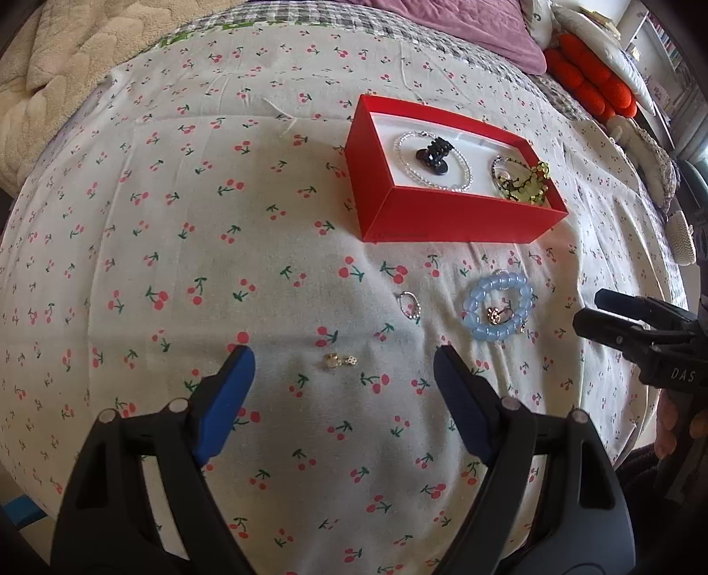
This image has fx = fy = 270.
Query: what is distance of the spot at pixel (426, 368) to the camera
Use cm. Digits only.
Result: 15.8
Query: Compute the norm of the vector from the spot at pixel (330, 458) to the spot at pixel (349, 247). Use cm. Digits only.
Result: 12.4
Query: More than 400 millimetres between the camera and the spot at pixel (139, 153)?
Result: No
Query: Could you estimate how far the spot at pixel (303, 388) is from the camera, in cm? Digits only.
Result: 13.8
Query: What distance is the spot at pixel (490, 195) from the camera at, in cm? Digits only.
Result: 18.1
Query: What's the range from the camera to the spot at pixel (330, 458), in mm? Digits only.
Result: 121
